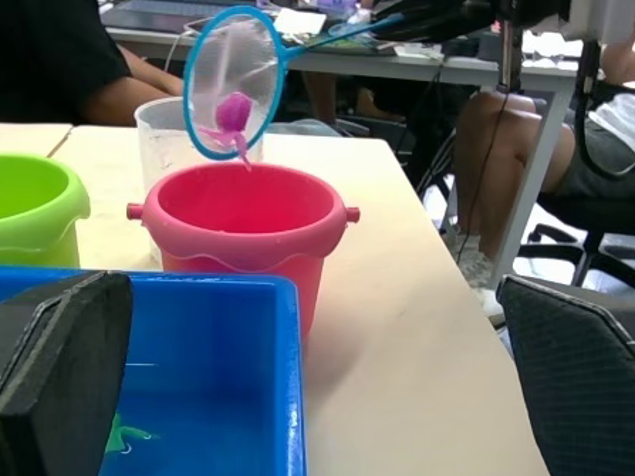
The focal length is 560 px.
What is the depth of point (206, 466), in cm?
25.4
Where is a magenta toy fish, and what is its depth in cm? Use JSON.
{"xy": [233, 114], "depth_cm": 32.5}
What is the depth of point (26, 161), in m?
0.339
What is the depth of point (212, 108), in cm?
32.4
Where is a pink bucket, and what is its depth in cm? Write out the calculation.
Pixel: (218, 218)
Edge pixels: (156, 183), (323, 263)
Apparent span = √((323 - 156)² + (263 - 183)²) = 185 px
Real span ≈ 10.4 cm
Distance = focal length · real span / apparent span = 560 · 10.4 / 185 = 31.5 cm
